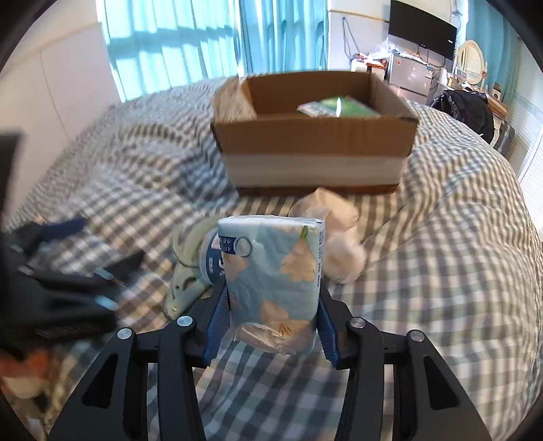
- Which of the point at (357, 265) and the point at (414, 176) is the camera farther from?
- The point at (414, 176)
- From the point at (354, 278), how far is the point at (337, 396), in mm?
- ~97 mm
- From where the camera is, is the point at (327, 71) the more distant one compared to the point at (354, 278)?
- Yes
- Distance, the point at (357, 265) to the point at (255, 212), in mm?
- ~138 mm
- Quick one: the point at (337, 396) nearer the lens than the point at (255, 212)?
- Yes
- I'd like the distance from the camera to the point at (138, 234). (in mm)
- ~195 mm
- Give the 3D distance separating the point at (138, 234) and the point at (327, 71). (in mm)
- ~358 mm
